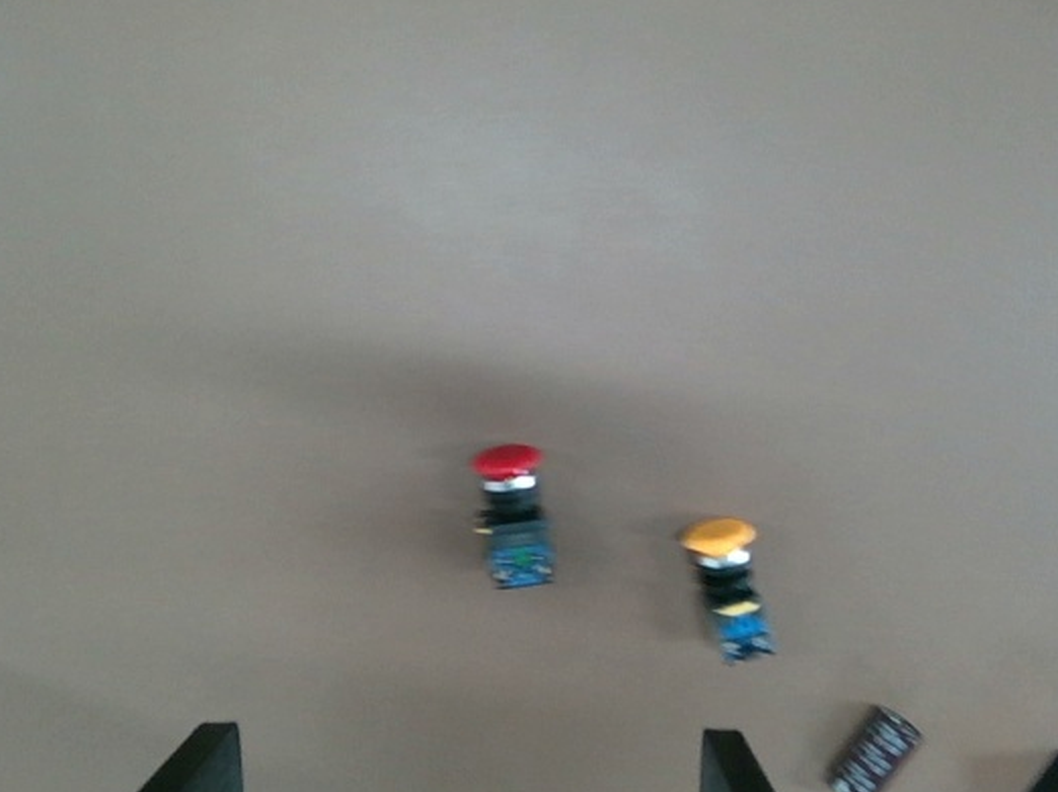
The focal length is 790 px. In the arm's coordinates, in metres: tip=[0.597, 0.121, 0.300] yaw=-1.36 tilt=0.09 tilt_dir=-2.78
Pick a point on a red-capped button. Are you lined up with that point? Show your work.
Red-capped button: pixel (505, 460)
Going straight down, the gripper lands at: (497, 470)
Error right in the picture ≈ 0.005 m
Error up in the picture ≈ 0.003 m
Picture right, in the arm's axes = (cos(yaw), sin(yaw)) = (cos(-1.36), sin(-1.36)) = (0.209, -0.978)
Picture up, in the arm's axes = (-sin(yaw), cos(yaw)) = (0.978, 0.209)
Move = error right * picture right + error up * picture up = 0.005 * (0.209, -0.978) + 0.003 * (0.978, 0.209) = (0.004, -0.004) m
Goal = tip + move = (0.597, 0.121) + (0.004, -0.004) = (0.601, 0.117) m
Length of the move = sqrt(0.004^2 + (-0.004)^2) = 0.006 m
Lined up (within 0.02 m)? 0.006 < 0.02, so yes
